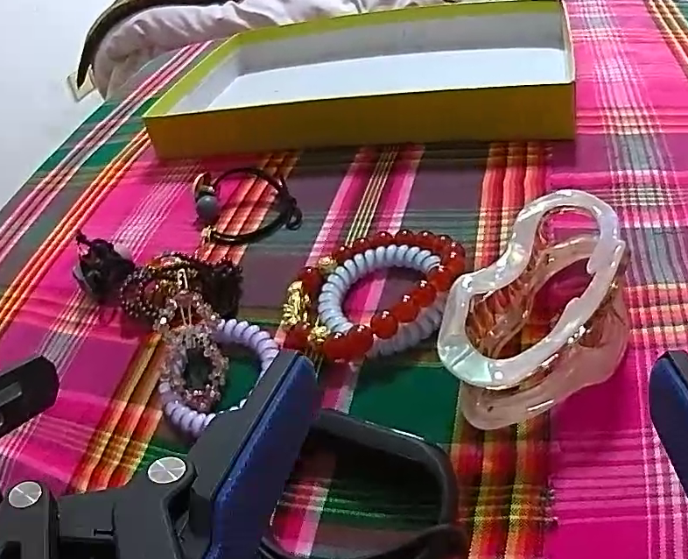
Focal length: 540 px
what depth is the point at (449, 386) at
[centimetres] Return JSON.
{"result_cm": 18.1}
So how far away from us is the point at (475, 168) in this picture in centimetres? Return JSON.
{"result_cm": 26.5}
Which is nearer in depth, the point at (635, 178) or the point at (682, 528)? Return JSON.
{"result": "point at (682, 528)"}
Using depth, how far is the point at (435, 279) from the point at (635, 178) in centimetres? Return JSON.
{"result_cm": 11.9}
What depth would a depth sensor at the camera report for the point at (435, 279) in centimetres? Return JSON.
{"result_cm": 19.6}
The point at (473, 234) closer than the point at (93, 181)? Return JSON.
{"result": true}
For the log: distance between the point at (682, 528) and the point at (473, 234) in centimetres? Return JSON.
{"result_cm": 15.0}
